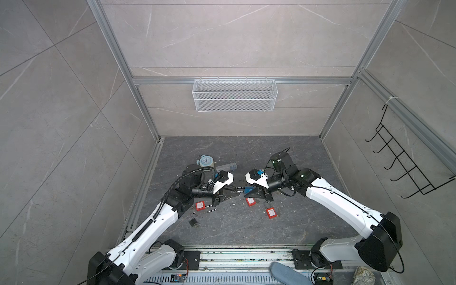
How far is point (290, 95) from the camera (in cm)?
102.5
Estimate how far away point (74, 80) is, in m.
0.62
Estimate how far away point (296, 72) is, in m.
0.92
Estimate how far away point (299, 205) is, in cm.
91.7
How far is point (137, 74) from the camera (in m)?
0.92
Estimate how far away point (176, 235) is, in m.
0.82
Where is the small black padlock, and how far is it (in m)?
(193, 222), 0.852 m
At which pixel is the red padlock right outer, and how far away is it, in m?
(271, 213), 0.871 m
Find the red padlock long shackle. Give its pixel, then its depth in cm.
(200, 206), 89.2 cm
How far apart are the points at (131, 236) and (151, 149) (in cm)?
87.6
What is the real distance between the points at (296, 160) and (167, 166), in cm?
82.6
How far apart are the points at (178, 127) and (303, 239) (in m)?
0.99
